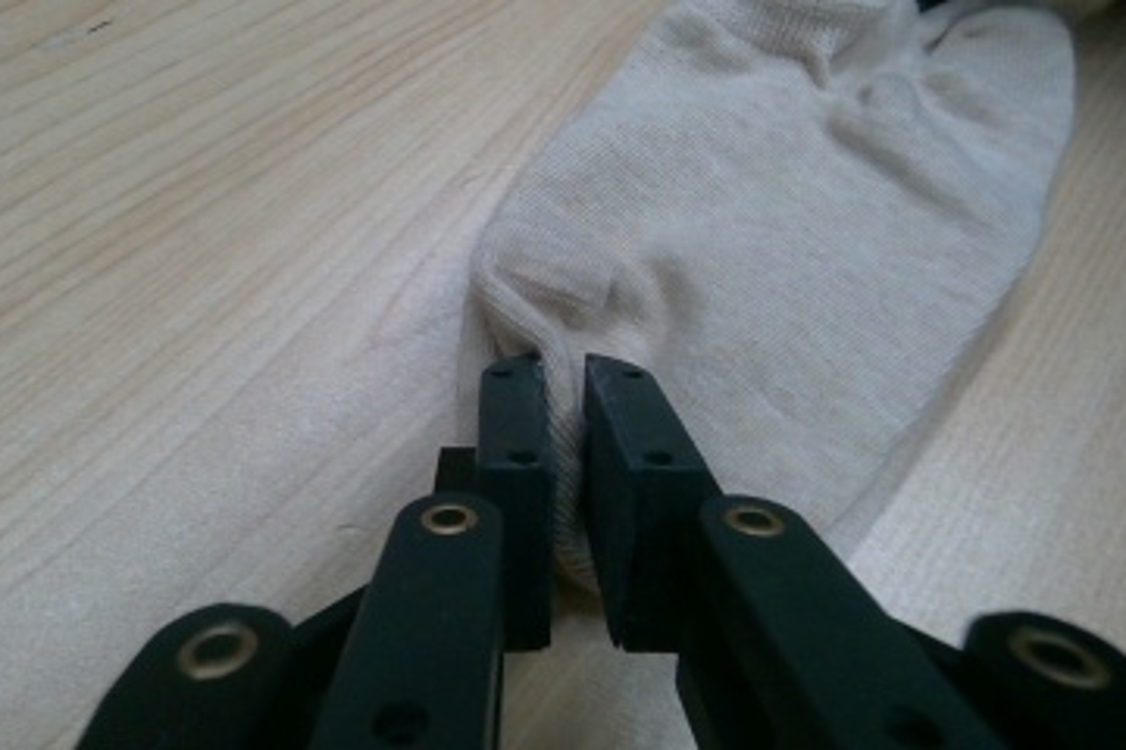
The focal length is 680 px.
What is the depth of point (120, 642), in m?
0.099
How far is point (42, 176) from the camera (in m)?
0.136
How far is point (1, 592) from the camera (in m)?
0.101
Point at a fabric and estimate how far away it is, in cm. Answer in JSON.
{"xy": [764, 232], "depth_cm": 12.2}
